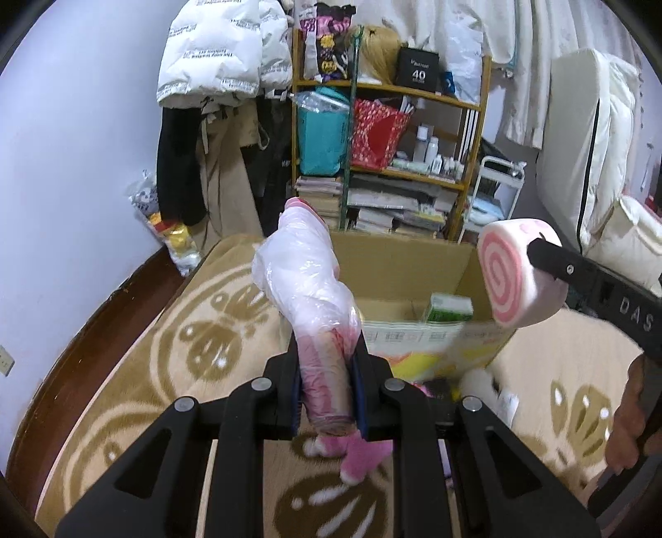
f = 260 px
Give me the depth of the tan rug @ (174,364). About 0.273 m.
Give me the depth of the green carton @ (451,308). About 0.259 m.
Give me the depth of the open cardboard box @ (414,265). About 0.333 m.
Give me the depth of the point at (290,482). About 0.178 m.
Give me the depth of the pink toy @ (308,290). About 0.105 m.
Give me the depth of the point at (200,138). About 0.716 m.
